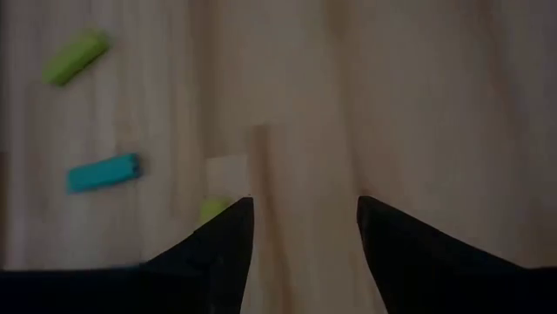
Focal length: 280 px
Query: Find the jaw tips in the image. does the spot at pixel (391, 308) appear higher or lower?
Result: lower
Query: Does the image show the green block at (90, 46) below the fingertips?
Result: no
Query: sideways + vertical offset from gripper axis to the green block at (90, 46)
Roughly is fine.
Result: 8 inches left and 3 inches up
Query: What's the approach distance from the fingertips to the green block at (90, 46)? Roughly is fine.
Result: 9 inches
